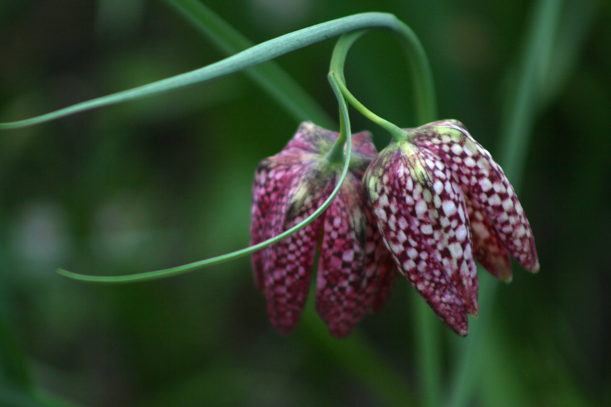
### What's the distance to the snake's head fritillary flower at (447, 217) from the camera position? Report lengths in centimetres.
The depth is 16.2 centimetres.

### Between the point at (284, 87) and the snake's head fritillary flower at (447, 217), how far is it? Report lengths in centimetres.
Around 6.7 centimetres, point to point.

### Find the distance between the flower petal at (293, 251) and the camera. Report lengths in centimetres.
Somewhere near 17.7 centimetres.

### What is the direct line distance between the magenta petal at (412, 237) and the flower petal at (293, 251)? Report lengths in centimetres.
Roughly 2.7 centimetres in a straight line.

